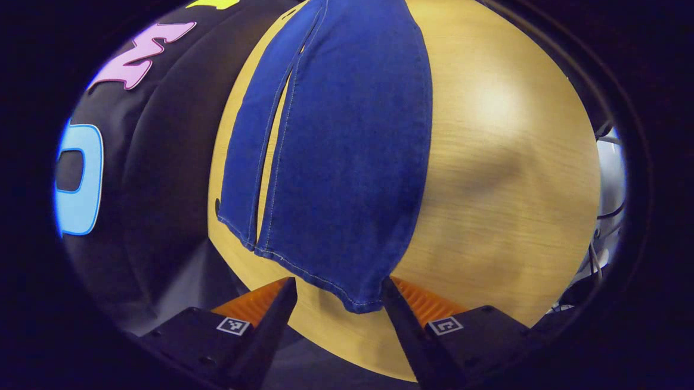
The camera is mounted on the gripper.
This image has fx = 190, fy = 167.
Looking through the camera, the point at 434,300 is about eighty-seven millimetres away.
Comparing the point at 357,327 with the point at 408,255, the object at greater depth is the point at 357,327.
The range from the camera to the point at 346,74 is one hundred sixty-one millimetres.
From where the picture was taken, the point at 374,189 is about one hundred forty-four millimetres away.
As for the point at 192,239 and the point at 282,164, the farther away is the point at 192,239.
Measured in 3D, the distance from the point at 374,189 to the point at 357,327 is one hundred fifty-eight millimetres.
